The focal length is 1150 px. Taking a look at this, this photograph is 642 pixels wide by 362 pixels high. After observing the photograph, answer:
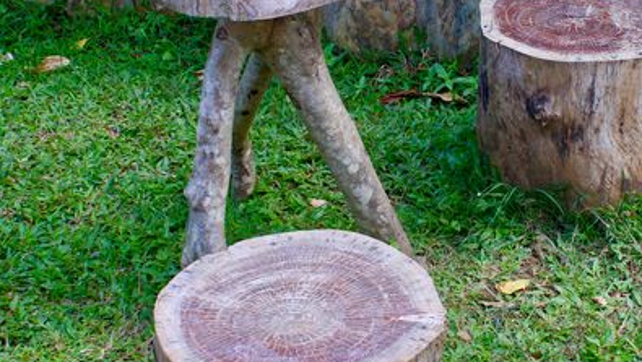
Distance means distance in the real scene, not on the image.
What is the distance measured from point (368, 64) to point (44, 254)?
1599 mm

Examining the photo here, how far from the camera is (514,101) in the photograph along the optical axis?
11.6 feet

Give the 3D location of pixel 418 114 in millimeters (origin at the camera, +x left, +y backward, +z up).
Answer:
(-360, -4215, 246)

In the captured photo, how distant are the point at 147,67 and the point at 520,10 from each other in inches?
64.7

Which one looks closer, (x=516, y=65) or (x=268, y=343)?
(x=268, y=343)

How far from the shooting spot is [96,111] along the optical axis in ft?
14.4

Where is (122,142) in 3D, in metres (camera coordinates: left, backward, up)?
(0.71, -4.18, 0.14)

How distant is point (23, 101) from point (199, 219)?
1.55 metres

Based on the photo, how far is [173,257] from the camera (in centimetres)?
352

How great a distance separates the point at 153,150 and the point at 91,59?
2.66 ft

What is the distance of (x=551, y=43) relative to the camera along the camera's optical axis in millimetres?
3509

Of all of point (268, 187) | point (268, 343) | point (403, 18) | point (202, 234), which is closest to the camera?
point (268, 343)

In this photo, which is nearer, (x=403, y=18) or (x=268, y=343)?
(x=268, y=343)

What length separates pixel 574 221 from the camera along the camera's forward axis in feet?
11.8

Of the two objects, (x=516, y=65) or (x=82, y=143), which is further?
(x=82, y=143)

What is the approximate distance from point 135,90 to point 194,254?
1434mm

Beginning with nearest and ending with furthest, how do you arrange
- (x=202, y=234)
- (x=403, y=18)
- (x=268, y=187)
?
(x=202, y=234) → (x=268, y=187) → (x=403, y=18)

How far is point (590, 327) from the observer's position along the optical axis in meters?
3.18

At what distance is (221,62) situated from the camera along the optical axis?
3129 millimetres

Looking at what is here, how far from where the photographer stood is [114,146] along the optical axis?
415 centimetres

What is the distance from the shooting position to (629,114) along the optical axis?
3.48 m

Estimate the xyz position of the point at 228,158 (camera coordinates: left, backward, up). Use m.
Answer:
(0.26, -3.22, 0.06)

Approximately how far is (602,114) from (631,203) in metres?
0.35
